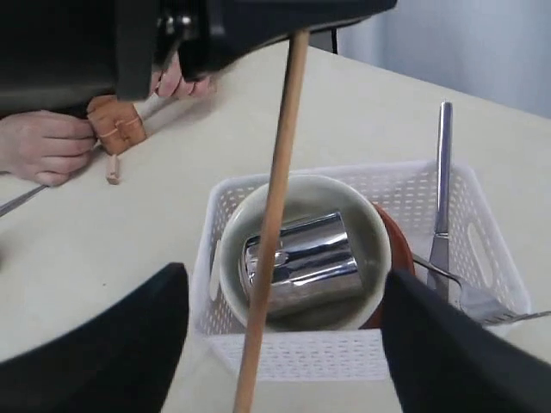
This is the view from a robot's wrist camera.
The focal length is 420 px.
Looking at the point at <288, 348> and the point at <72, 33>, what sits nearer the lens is the point at <72, 33>.
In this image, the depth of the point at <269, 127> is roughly 0.58m.
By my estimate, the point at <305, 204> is 0.34m from the camera.
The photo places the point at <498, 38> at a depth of 0.74m.
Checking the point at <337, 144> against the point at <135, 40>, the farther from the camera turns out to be the point at <337, 144>.
